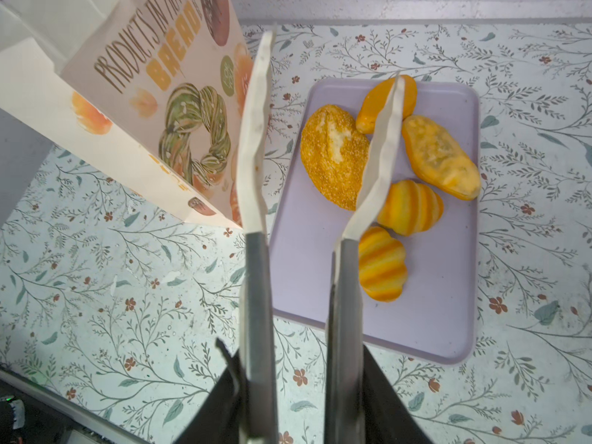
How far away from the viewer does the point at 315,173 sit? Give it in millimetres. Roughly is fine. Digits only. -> 350
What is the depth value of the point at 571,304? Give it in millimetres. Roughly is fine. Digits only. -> 274
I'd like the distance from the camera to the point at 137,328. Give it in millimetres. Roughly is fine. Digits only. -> 378
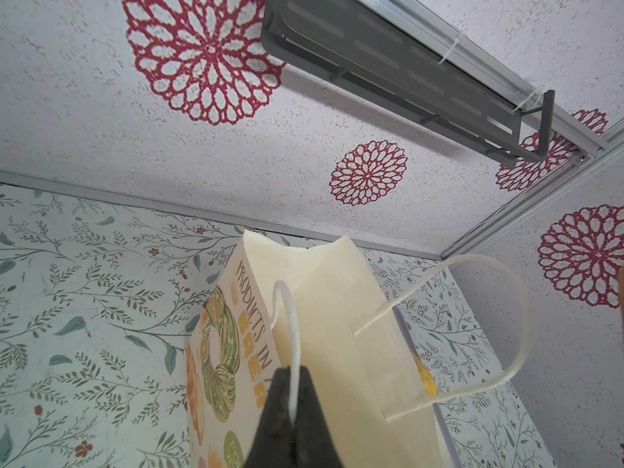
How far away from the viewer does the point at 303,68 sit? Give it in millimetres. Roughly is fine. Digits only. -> 293
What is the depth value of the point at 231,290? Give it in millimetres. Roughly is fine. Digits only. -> 215
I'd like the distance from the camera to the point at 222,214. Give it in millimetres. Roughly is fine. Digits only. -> 543
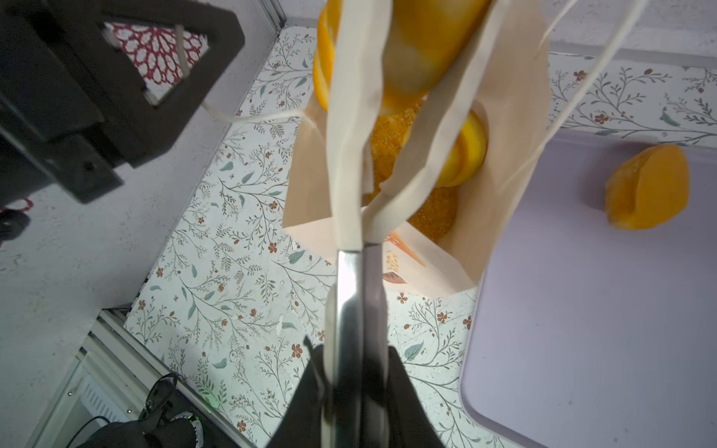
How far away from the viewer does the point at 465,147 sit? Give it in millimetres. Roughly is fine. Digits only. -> 204
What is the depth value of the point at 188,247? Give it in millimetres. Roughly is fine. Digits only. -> 494
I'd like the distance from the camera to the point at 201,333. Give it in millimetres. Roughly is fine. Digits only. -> 434
